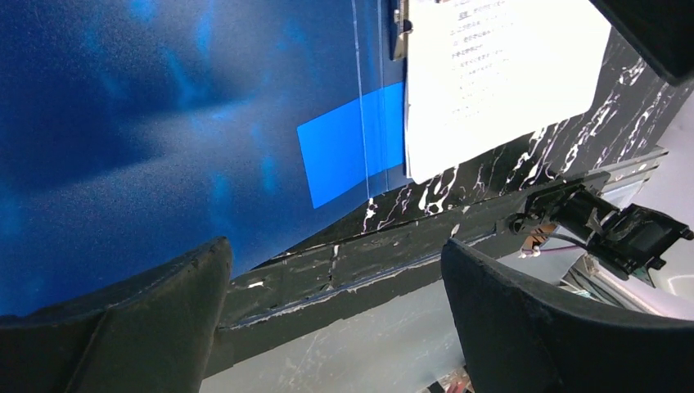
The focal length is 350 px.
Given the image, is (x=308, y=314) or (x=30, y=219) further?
(x=308, y=314)

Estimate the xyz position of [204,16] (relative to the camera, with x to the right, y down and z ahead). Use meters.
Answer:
(-0.066, -0.089, 0.170)

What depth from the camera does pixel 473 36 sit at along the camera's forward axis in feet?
0.836

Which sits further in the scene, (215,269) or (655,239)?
(655,239)

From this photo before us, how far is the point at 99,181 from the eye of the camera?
0.617 feet

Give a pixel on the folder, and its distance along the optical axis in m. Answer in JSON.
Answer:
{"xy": [164, 124], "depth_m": 0.189}

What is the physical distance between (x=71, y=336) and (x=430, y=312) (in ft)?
1.686

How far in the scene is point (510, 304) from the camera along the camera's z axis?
0.090m

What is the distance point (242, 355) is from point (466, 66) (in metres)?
0.327

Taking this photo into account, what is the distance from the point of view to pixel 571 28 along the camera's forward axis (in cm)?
30.9

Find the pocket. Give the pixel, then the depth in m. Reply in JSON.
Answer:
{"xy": [351, 144], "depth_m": 0.260}

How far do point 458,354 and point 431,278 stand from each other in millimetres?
371

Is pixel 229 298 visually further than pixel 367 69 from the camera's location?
Yes

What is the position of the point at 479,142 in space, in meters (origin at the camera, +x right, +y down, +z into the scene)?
(0.128, -0.053, 0.324)

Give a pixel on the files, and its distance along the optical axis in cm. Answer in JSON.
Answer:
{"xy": [492, 74], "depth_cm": 28.6}

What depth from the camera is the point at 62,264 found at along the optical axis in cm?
20.3

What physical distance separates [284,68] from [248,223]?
4.36 inches

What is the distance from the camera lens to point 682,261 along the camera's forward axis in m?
0.396

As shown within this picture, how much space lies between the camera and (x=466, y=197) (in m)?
0.389

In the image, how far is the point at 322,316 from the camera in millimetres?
378
